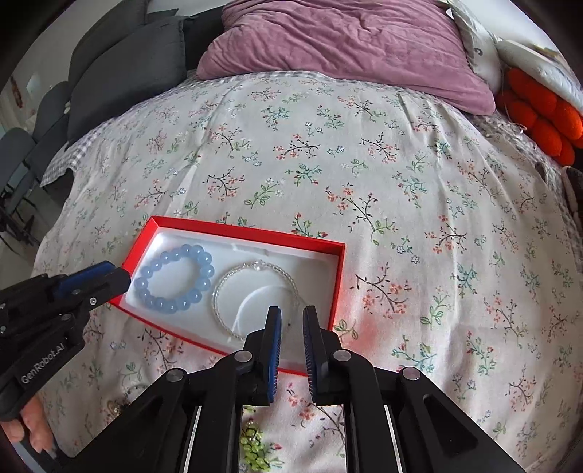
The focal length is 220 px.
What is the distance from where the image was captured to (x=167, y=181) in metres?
0.269

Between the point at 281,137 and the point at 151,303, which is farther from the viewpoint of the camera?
the point at 281,137

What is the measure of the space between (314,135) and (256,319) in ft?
0.827

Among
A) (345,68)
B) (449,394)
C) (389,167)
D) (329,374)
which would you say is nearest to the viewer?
(329,374)

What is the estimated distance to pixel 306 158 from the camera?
26.7 cm

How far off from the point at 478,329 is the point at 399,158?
0.231 metres

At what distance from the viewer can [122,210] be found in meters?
0.259

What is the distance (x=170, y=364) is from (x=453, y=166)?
1.386 ft

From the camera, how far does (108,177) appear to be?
13.54 inches

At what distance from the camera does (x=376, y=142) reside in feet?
0.878

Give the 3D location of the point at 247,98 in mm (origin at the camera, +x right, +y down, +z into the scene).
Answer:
(-76, -271, 312)

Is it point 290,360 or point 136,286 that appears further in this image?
point 136,286

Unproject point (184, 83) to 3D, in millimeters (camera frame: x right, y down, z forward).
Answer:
(-337, -540, 488)

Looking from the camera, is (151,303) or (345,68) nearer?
(151,303)

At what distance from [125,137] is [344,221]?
516 mm

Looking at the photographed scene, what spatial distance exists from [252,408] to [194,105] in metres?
0.482

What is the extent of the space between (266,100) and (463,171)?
32.6 cm

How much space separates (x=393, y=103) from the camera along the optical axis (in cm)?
29.1

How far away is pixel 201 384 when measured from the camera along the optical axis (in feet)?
0.213

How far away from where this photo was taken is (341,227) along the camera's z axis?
22.1cm

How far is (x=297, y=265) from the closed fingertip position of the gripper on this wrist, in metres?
0.048

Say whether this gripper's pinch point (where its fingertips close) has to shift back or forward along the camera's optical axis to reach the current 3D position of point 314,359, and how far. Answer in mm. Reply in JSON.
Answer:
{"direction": "back", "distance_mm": 53}

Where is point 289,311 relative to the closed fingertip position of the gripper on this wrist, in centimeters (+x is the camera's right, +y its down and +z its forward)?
(-0.3, 0.3, 2.7)

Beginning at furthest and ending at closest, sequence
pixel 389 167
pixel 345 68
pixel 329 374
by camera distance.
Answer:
pixel 345 68 → pixel 389 167 → pixel 329 374

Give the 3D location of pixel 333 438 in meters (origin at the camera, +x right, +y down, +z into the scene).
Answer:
(0.032, 0.142, 0.130)

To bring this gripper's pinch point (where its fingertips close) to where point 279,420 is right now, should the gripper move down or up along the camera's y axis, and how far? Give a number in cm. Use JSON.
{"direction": "down", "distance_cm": 9.2}

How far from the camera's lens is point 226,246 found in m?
0.179
